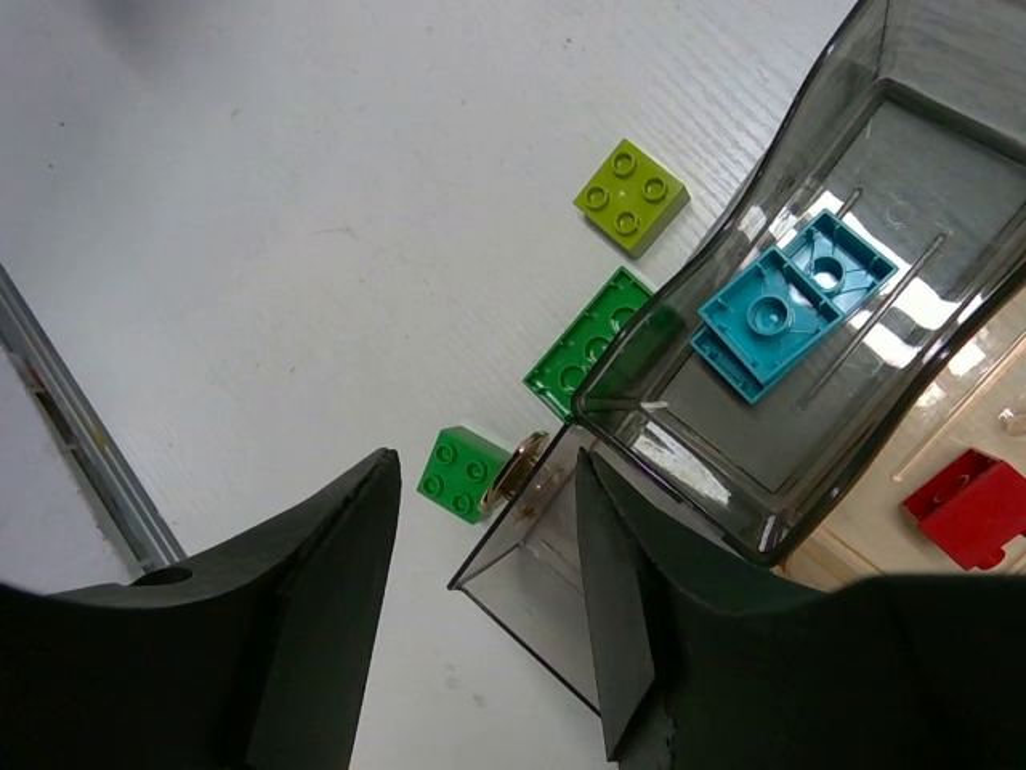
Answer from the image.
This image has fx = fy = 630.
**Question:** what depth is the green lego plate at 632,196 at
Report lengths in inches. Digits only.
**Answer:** 9.5

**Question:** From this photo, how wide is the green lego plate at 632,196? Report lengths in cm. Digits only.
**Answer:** 3.4

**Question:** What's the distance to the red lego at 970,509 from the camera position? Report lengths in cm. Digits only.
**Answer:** 19.1

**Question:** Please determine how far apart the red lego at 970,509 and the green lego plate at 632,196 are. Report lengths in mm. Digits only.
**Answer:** 155

